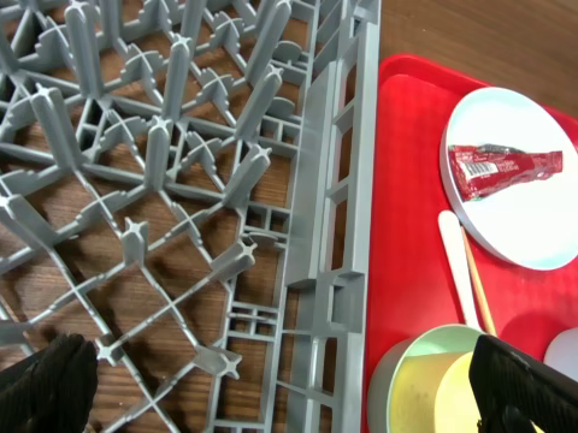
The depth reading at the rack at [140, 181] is 256 millimetres.
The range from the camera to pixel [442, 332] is 269 millimetres.
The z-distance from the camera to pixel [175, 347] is 246 millimetres.
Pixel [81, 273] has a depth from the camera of 241 millimetres.
